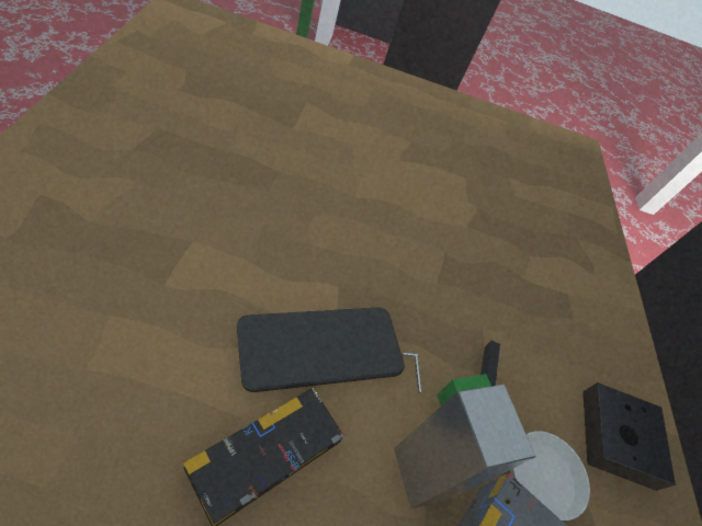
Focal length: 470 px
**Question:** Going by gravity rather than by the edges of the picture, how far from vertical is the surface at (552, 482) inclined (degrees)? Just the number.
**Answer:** 90

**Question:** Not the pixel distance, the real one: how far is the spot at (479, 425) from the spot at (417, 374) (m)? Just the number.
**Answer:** 0.158

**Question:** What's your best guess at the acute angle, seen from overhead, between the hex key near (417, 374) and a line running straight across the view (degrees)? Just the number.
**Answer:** 89

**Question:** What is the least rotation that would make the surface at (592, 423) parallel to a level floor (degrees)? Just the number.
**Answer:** 90

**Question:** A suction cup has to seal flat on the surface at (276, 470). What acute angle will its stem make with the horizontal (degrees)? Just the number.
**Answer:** 90

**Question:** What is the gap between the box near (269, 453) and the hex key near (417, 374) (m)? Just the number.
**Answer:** 0.091

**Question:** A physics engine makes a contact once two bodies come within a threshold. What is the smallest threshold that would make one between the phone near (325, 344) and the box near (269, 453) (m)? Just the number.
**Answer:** 0.008

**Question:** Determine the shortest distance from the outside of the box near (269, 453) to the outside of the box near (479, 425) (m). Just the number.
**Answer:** 0.048

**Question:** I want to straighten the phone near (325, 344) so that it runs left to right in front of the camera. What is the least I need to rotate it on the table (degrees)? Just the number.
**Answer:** 13

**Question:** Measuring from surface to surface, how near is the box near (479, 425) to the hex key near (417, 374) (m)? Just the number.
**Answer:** 0.044

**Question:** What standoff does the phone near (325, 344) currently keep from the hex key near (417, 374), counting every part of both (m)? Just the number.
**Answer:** 0.004

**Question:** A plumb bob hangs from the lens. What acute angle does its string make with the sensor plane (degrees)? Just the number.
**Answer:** 50

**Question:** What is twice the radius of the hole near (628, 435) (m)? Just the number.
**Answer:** 0.020

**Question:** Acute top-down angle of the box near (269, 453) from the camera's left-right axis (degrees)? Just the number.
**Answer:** 36

